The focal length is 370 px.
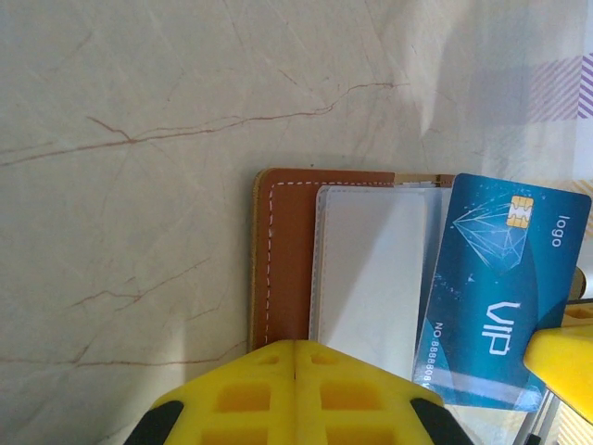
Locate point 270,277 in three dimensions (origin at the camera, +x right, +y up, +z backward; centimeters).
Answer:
(-0.5, -1.3, -8.7)

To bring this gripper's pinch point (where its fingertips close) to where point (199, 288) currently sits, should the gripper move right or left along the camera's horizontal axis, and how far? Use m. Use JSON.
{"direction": "left", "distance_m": 0.021}

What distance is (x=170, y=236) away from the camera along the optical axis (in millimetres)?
73

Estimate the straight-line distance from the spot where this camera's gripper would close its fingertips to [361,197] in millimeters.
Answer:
48

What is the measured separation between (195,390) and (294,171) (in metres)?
0.052

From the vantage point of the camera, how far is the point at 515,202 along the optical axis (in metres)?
0.128

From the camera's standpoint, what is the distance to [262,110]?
8.7 cm

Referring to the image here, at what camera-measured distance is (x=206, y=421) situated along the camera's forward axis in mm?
58

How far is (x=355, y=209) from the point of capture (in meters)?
0.103

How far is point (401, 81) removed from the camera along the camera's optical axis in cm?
13.3

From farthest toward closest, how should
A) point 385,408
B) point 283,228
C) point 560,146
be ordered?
point 560,146, point 283,228, point 385,408

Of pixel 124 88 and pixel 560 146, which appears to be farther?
pixel 560 146

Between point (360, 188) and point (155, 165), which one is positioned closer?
point (155, 165)

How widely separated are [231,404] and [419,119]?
0.410 ft

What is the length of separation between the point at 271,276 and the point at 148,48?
0.177 ft

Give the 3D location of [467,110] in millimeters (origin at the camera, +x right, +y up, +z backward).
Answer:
(89, 57, -183)

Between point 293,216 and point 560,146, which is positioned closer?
point 293,216

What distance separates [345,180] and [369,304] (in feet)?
0.129

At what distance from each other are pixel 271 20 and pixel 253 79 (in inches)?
0.63

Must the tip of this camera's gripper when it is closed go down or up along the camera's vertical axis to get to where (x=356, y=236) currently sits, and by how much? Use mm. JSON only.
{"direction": "up", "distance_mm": 31}

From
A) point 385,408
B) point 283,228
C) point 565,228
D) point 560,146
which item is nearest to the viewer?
point 385,408

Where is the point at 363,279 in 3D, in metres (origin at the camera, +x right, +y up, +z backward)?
(0.022, -0.017, -0.109)

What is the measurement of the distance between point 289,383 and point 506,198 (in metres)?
0.104

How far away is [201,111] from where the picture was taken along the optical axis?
7.5cm

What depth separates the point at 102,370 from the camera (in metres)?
0.065

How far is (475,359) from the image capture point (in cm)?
13.6

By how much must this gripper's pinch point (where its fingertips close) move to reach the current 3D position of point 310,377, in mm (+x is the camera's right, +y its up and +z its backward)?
(3, 5, 22)
